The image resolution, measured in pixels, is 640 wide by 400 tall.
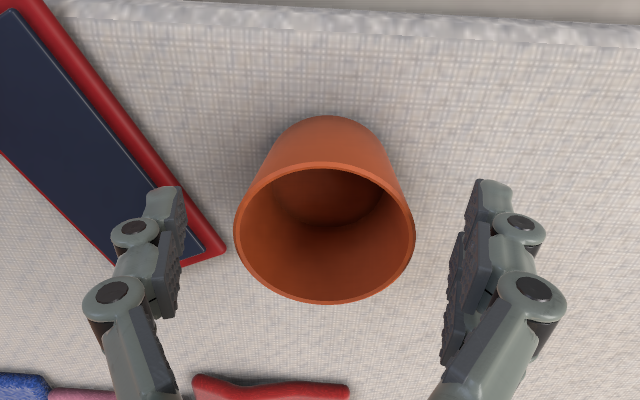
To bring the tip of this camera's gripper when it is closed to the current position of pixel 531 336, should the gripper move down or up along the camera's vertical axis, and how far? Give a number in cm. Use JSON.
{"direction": "down", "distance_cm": 2.5}

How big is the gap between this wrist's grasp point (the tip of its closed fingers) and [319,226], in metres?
0.048

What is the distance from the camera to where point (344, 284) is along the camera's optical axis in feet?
0.516

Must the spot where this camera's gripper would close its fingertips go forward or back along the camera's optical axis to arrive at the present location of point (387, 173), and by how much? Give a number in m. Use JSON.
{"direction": "back", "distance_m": 0.018}

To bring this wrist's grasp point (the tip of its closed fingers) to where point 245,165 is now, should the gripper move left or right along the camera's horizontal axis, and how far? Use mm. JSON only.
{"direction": "left", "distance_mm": 41}

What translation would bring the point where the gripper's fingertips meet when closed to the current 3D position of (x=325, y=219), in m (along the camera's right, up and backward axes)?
(0.002, -0.005, -0.044)

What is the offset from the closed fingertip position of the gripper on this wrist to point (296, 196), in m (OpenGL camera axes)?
(-0.013, 0.008, -0.037)

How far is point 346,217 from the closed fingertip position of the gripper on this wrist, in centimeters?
4.5

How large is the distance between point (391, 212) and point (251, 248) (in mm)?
67

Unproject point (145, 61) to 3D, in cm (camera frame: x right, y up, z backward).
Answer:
(-8.2, 6.5, -15.7)

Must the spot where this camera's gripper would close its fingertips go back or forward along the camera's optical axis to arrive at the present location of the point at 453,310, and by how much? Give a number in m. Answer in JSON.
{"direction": "back", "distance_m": 0.035}

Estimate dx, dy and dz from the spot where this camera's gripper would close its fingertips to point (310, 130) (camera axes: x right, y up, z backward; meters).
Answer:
(-0.005, 0.036, 0.000)

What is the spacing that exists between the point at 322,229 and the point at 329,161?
8.2 centimetres

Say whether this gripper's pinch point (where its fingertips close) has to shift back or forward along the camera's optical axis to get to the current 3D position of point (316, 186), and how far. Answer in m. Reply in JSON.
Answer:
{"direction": "forward", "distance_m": 0.033}

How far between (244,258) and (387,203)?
75 millimetres

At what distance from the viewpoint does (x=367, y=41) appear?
0.149 m

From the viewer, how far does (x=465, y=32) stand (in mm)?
148

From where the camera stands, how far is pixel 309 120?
0.528ft

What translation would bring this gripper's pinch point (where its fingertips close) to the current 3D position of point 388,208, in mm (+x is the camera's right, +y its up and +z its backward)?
(33, 2, -20)

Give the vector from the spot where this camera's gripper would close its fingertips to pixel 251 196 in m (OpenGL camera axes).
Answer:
(-0.026, 0.007, 0.023)
